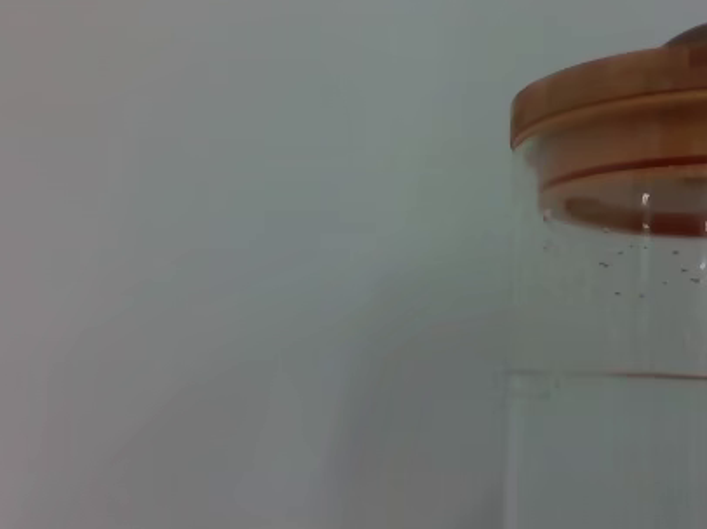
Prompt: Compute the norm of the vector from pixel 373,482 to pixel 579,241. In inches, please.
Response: ~5.9 inches

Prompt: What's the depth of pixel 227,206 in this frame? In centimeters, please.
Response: ~45.1 centimeters

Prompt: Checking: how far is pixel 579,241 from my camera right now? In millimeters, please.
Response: ~343 millimeters

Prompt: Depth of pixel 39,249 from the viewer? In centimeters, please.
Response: ~44.2 centimeters

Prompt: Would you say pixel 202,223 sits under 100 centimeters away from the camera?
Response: yep

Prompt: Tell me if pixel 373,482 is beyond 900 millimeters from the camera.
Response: nope

